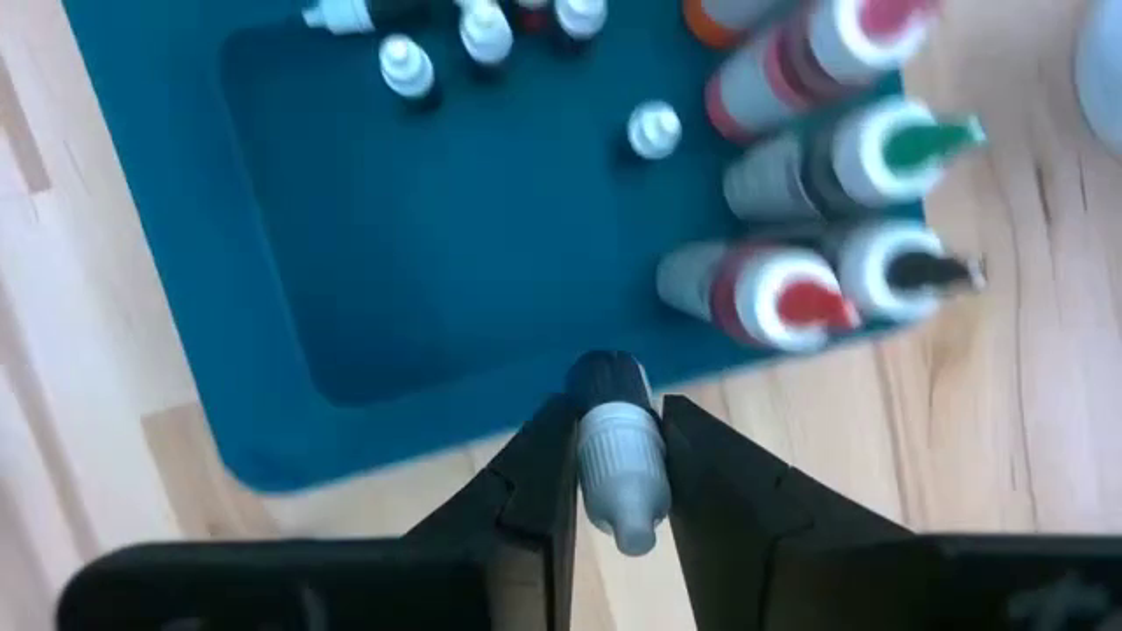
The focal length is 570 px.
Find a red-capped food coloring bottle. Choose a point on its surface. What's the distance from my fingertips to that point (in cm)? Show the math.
Where the fingertips would meet: pixel (618, 415), depth ≈ 10.9 cm
Red-capped food coloring bottle: pixel (758, 288), depth ≈ 17.5 cm
Forward = object depth − fingertip depth = 17.5 − 10.9 = 6.6 cm
Right of the fingertips ≈ 4.9 cm
Down from the fingertips ≈ -2.8 cm
Distance = √(forward² + right² + down²) = √(6.6² + 4.9² + (-2.8)²) = 8.7 cm
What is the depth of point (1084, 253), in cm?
28.5
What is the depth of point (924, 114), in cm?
16.7
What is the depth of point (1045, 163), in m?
0.28
